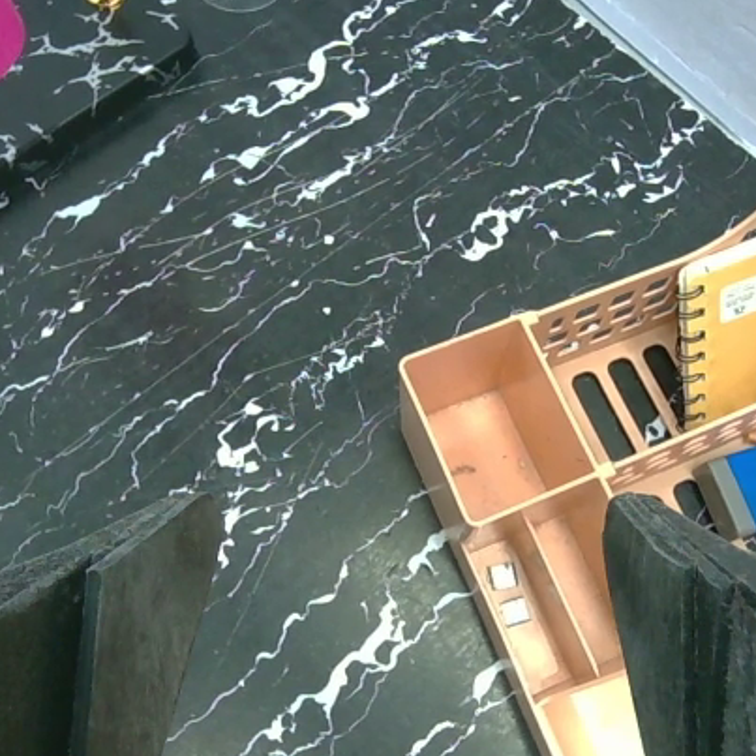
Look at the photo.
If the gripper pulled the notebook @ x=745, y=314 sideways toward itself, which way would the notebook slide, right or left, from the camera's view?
left

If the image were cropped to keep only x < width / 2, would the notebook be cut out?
yes

